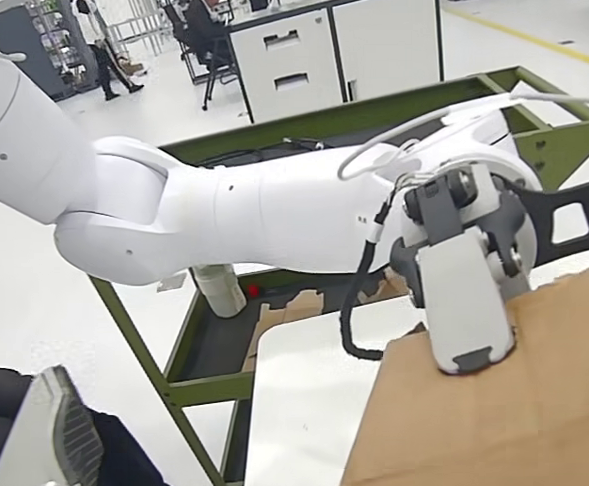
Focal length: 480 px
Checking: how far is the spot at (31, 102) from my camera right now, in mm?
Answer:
Somewhere near 372 millimeters.
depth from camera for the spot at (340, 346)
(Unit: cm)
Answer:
That's 61.3 centimeters.
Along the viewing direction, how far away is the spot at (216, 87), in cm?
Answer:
I'd say 443.0 centimeters.
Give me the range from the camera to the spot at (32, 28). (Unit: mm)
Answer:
Close to 4499 millimeters.
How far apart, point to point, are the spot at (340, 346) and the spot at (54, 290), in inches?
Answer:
roughly 79.3 inches
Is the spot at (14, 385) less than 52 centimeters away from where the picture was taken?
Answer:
no
